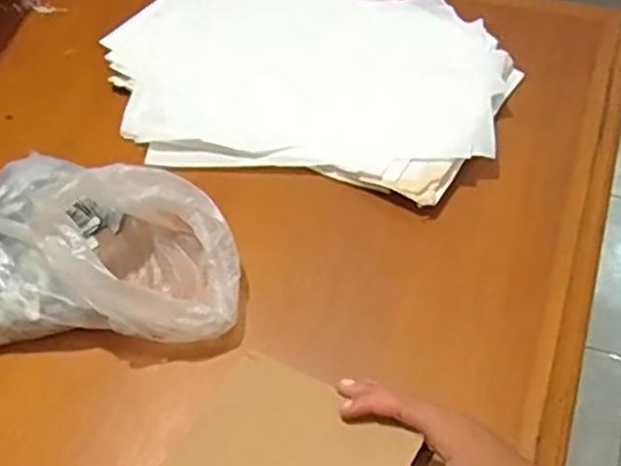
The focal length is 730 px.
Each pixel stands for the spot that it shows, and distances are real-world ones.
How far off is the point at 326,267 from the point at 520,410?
20.0 cm

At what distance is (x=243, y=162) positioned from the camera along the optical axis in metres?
0.729

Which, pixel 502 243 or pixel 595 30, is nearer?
pixel 502 243

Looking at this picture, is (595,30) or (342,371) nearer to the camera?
(342,371)

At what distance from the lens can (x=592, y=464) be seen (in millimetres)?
1298

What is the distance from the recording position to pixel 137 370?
605 mm

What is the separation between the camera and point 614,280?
1521mm

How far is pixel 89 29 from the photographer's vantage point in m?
0.897

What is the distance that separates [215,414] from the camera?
479 millimetres

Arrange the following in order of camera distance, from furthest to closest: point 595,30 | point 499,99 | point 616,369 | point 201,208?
1. point 616,369
2. point 595,30
3. point 499,99
4. point 201,208

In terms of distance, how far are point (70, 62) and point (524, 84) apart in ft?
1.669

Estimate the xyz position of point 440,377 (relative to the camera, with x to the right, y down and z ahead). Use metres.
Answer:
(0.105, 0.117, 0.589)

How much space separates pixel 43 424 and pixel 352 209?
0.325 m

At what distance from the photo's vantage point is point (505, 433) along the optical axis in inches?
21.92

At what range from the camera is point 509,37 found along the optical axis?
2.723 ft

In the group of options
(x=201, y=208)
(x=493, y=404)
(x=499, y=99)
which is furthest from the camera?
(x=499, y=99)

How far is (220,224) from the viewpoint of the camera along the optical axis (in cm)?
62.6

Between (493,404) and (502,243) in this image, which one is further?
(502,243)

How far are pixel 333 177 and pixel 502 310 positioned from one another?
203 millimetres

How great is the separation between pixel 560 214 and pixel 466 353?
172 millimetres

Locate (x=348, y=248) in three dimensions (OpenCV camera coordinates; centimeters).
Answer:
(3.4, 1.4, 66.0)

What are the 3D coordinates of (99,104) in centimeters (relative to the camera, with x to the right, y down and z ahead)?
(-23.0, -14.0, 79.0)

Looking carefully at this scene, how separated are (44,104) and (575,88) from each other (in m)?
0.572
